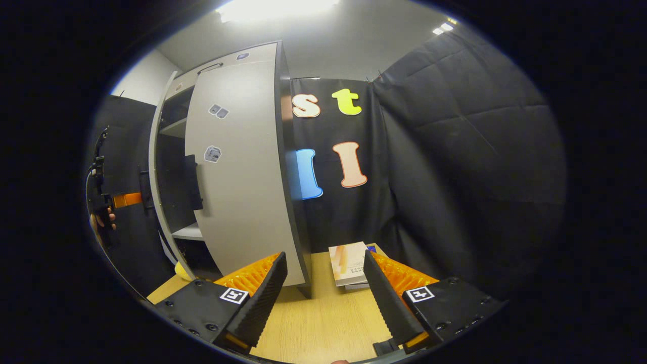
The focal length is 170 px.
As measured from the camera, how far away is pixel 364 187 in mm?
996

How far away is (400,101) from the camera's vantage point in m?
0.81

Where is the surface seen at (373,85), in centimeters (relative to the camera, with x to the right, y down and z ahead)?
(40.3, -91.7, 101.5)

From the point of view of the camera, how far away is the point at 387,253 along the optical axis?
40.25 inches

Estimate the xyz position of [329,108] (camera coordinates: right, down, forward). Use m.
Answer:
(0.040, -0.580, 0.964)

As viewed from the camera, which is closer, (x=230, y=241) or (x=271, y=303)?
(x=271, y=303)

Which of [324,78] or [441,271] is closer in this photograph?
[441,271]

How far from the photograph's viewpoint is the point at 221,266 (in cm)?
37.6

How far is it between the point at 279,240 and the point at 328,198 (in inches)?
22.09

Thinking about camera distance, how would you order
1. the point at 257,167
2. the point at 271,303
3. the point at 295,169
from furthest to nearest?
1. the point at 295,169
2. the point at 257,167
3. the point at 271,303

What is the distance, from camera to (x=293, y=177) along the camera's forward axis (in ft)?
1.69

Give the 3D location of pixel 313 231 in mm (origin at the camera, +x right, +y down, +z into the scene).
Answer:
(-65, 315, 936)

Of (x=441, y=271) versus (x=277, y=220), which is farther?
(x=441, y=271)

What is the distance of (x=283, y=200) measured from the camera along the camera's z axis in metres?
0.40

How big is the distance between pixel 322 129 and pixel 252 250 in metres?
0.84

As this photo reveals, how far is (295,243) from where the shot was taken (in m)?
0.43

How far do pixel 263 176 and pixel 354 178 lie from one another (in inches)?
27.01

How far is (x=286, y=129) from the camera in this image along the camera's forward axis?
453mm

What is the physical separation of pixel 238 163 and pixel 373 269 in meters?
0.38

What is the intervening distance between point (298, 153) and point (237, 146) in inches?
19.47

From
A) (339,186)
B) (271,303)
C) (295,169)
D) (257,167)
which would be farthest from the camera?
(339,186)

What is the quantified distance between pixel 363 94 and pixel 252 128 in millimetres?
1036

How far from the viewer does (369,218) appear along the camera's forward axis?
1008mm
